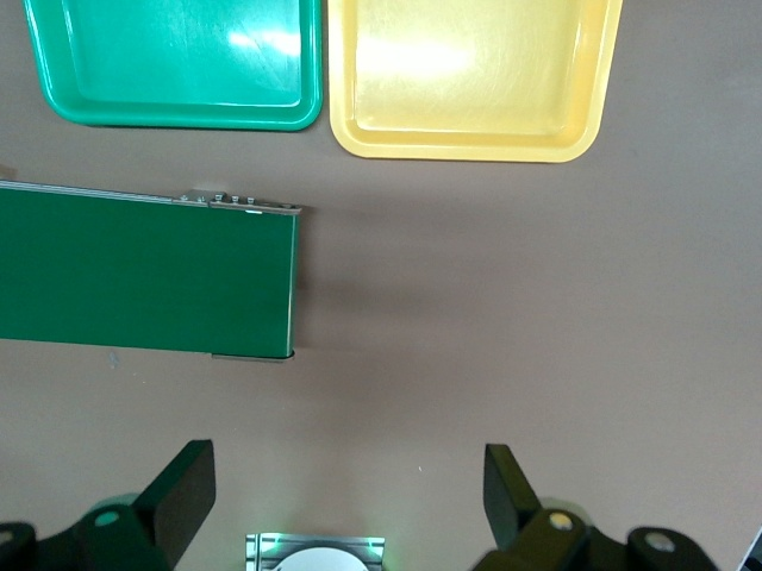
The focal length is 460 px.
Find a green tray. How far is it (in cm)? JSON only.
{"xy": [212, 64], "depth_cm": 43.5}
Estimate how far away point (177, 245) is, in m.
0.424
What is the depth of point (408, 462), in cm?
61.5
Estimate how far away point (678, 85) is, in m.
0.465
